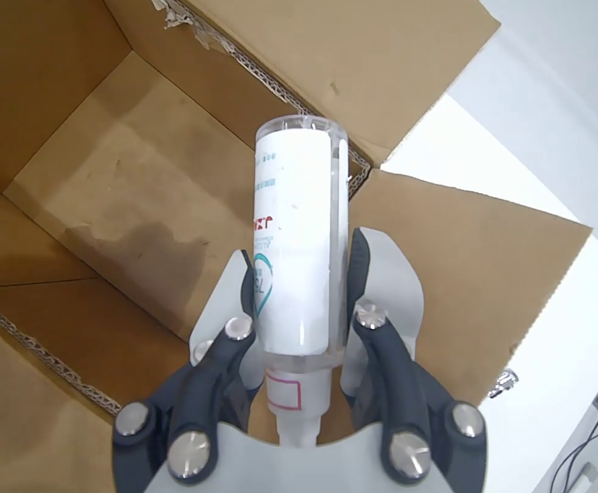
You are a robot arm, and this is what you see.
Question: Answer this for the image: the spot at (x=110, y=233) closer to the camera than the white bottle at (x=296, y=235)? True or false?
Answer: false

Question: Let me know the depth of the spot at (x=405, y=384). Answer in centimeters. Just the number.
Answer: 7.0

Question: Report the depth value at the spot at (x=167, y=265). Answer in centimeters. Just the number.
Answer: 33.5

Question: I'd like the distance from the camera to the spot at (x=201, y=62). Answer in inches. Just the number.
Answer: 9.2

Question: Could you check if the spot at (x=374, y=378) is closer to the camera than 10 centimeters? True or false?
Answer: true

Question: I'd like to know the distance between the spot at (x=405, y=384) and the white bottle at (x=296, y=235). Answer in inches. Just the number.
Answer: 2.2

